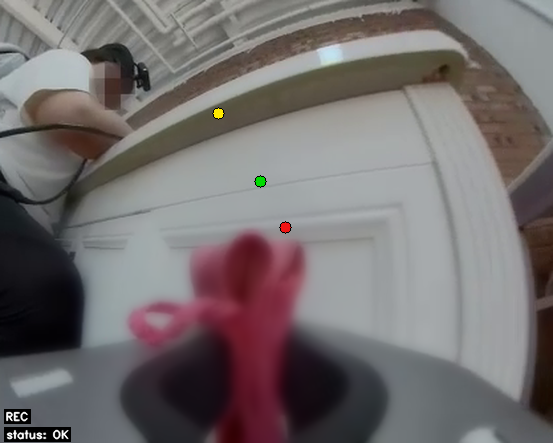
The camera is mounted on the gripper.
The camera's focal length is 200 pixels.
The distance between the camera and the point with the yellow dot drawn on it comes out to 8.1 inches.
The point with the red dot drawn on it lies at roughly 5.9 inches from the camera.
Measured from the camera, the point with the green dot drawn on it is 7.0 inches away.
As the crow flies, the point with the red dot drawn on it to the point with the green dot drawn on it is 2.1 inches.
